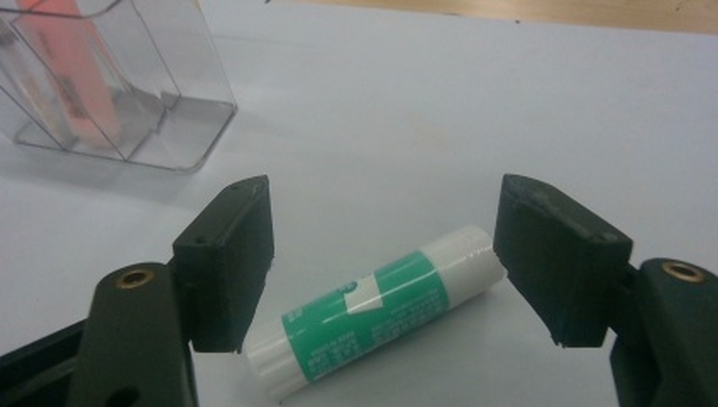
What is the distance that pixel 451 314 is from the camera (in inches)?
5.90

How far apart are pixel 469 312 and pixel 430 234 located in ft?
0.128

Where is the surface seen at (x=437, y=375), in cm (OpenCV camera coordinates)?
(3.0, 6.4, 13.7)

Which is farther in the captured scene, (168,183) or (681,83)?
(681,83)

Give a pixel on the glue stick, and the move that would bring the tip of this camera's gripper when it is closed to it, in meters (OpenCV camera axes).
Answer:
(381, 309), offset (-0.001, 0.030, 0.016)

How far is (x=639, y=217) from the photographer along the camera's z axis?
0.567 feet

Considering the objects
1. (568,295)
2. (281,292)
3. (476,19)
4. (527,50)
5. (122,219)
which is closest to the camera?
(568,295)

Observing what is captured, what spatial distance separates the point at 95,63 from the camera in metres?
0.146

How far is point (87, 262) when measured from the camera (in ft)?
0.560

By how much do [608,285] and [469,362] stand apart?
8.1cm

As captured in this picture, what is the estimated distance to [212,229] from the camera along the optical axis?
2.93 inches

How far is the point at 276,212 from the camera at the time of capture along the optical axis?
0.601 ft

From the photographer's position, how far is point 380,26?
0.279m

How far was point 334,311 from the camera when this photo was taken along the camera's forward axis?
5.00 inches

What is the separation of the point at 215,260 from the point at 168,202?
5.52 inches

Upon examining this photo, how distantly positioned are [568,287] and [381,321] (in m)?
0.068

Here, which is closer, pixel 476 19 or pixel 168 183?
pixel 168 183

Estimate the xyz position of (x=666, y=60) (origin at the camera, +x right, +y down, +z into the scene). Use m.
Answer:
(0.203, -0.094, 0.241)
